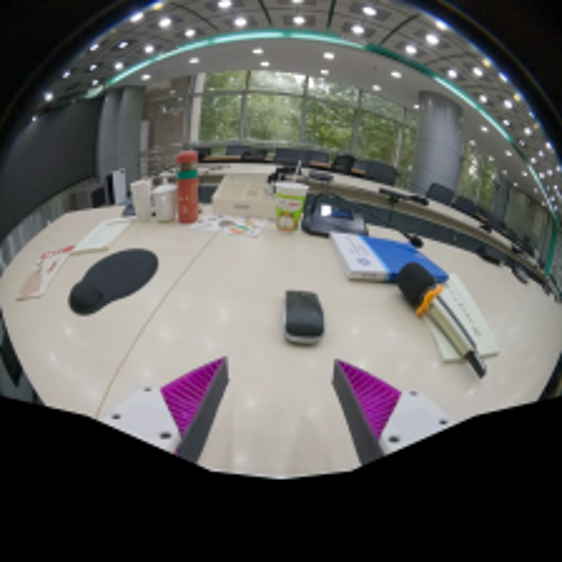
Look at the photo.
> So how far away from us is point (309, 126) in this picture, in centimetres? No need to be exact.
Point (309, 126) sits about 418 cm away.
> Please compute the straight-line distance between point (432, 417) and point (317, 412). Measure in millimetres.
Estimated: 168 mm.
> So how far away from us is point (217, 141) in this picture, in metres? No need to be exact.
4.37 m, roughly.
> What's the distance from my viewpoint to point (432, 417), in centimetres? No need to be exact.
7 cm, roughly.
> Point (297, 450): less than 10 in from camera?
yes
